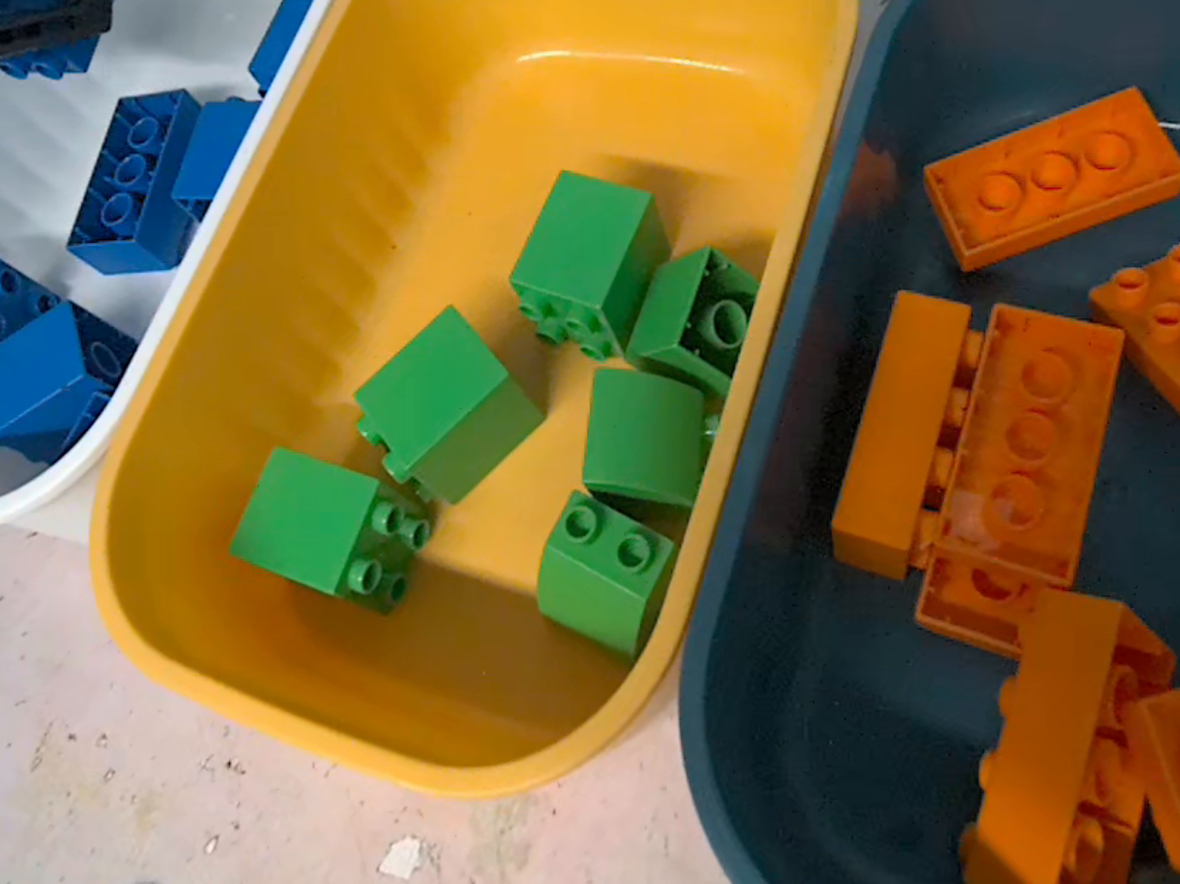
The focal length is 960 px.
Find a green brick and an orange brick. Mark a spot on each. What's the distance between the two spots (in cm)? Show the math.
Green brick: pixel (336, 527), depth ≈ 26.8 cm
Orange brick: pixel (1085, 166), depth ≈ 28.0 cm
Gap in the image plane ≈ 23.5 cm
Depth gap = 28.0 − 26.8 = 1.2 cm
Total distance = √(gap in the image plane² + depth gap²) = √(23.5² + 1.2²) = 23.5 cm
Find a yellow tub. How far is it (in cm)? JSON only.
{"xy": [610, 30], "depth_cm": 33.9}
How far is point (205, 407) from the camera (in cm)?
27.7
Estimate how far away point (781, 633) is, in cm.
24.3
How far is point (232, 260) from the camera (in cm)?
27.8
